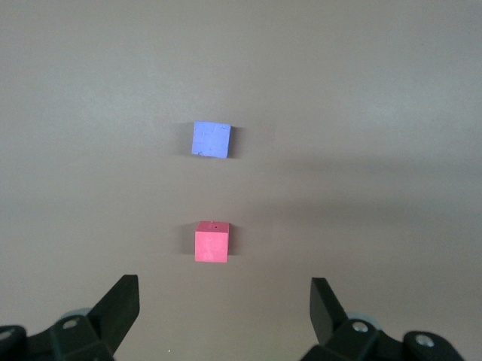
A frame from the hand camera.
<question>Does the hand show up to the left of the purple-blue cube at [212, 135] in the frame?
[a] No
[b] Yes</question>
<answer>a</answer>
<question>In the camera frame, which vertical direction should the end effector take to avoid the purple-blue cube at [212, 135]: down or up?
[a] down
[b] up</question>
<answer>a</answer>
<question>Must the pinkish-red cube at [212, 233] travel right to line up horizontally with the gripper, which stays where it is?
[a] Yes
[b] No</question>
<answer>a</answer>
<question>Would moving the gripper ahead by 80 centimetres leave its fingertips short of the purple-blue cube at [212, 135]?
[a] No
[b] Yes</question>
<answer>a</answer>
